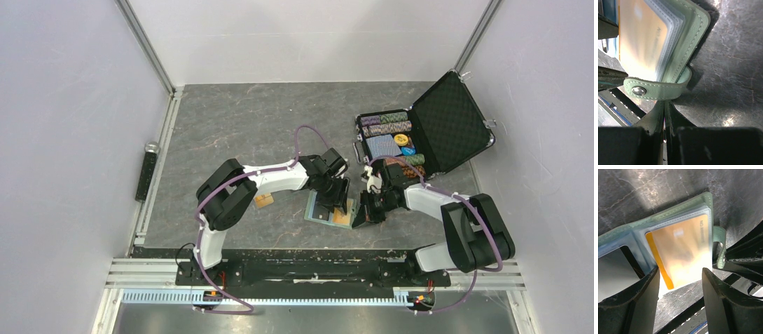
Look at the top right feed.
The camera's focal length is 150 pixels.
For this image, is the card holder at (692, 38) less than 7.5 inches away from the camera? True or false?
True

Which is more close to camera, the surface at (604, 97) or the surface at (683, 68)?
The surface at (683, 68)

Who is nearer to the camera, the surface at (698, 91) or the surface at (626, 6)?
The surface at (626, 6)

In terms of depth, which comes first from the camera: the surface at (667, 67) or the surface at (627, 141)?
The surface at (627, 141)

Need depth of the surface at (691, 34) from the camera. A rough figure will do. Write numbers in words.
Three inches

